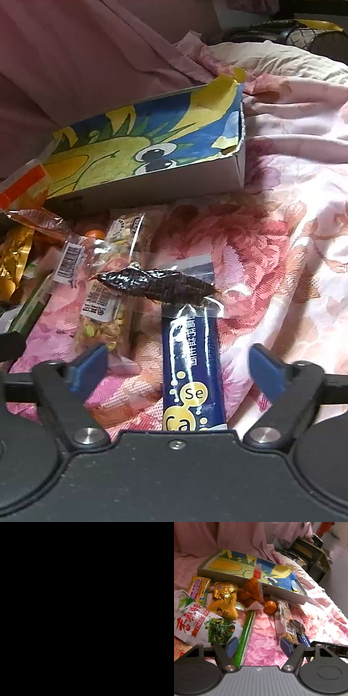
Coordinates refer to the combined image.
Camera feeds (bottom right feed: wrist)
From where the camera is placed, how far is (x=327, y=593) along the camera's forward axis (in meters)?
1.609

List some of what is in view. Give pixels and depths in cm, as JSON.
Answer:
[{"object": "green stick", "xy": [245, 637], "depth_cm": 17.1}, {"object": "foil packs", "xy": [224, 593], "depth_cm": 21.6}, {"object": "box", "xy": [237, 577], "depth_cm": 23.7}]

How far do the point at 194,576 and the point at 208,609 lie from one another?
11.0 centimetres

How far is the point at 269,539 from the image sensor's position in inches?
28.00

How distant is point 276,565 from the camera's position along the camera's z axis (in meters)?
0.466

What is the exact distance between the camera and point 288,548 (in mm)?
848

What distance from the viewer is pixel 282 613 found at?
0.781 ft

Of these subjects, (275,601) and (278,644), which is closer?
(278,644)

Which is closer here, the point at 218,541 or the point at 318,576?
the point at 218,541

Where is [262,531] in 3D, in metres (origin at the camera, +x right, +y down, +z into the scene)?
(0.011, -0.471, 0.466)

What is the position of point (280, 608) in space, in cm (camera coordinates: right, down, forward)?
(5.0, -0.1, 24.7)

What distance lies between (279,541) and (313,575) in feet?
4.218

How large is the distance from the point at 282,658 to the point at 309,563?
889 mm

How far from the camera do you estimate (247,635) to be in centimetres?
17.6

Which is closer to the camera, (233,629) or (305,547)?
(233,629)

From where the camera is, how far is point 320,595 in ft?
1.453

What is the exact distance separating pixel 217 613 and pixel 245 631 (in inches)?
2.58

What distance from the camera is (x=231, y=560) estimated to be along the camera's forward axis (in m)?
0.378
